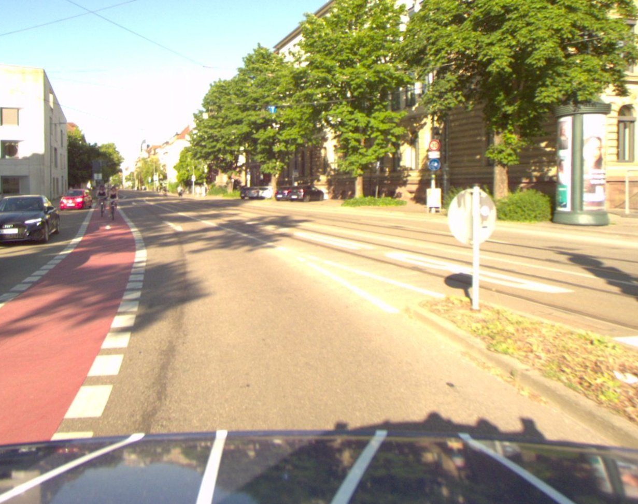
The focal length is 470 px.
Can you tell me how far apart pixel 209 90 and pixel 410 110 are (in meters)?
32.2

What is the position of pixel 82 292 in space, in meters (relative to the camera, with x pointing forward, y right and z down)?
(7.23, -3.88, 0.70)

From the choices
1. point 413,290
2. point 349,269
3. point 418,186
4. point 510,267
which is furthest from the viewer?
point 418,186

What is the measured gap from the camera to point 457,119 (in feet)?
104

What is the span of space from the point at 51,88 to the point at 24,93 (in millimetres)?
7037

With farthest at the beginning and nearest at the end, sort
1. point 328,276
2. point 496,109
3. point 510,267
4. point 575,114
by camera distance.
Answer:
point 496,109, point 575,114, point 510,267, point 328,276

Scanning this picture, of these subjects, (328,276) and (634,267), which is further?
(634,267)

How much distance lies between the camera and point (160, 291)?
24.3ft

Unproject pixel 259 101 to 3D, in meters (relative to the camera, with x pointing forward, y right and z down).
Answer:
(42.33, -5.66, -13.98)

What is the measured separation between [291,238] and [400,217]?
37.4 ft

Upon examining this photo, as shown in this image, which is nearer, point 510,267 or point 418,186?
point 510,267

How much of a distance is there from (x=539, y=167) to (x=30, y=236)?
24.8 meters

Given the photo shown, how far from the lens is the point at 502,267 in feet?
33.5

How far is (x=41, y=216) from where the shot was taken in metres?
12.5

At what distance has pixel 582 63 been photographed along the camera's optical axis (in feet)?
66.5

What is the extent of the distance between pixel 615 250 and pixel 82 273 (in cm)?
1261

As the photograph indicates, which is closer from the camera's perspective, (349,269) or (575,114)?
(349,269)

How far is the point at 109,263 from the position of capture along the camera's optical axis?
997cm

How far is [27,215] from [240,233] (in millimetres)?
6705

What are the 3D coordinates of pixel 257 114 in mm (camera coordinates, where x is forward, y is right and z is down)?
(42502, -5913, -12765)

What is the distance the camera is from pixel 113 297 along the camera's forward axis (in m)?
6.92

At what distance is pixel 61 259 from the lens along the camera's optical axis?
10.5 metres

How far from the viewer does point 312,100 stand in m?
29.3
